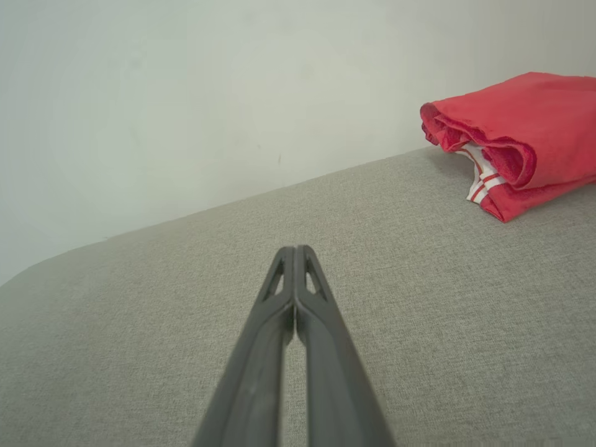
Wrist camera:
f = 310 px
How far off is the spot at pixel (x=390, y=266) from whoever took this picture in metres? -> 0.242 m.
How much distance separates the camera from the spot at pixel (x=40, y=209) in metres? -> 0.733 m.
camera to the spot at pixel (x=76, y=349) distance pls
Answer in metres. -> 0.281 m.
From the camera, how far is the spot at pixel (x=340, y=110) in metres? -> 0.581 m.
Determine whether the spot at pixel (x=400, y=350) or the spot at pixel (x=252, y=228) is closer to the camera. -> The spot at pixel (x=400, y=350).
